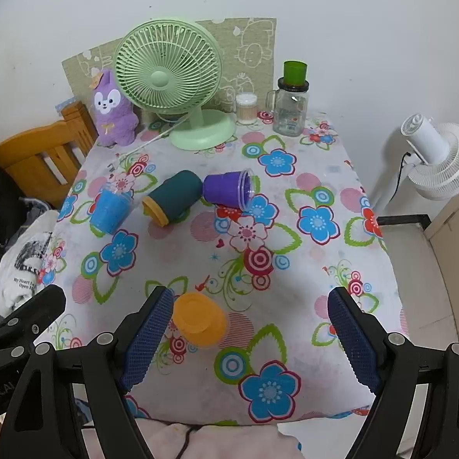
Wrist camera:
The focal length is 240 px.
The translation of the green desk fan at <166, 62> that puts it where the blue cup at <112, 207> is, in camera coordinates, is 11.8 cm to the left, 25.1 cm down and 7.8 cm forward.
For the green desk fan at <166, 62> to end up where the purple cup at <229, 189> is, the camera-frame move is 11.0 cm to the right, 22.4 cm down and 8.2 cm forward.
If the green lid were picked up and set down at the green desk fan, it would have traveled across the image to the left.
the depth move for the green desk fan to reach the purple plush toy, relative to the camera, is farther
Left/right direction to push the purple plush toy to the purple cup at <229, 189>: right.
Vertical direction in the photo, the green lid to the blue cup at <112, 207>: down.
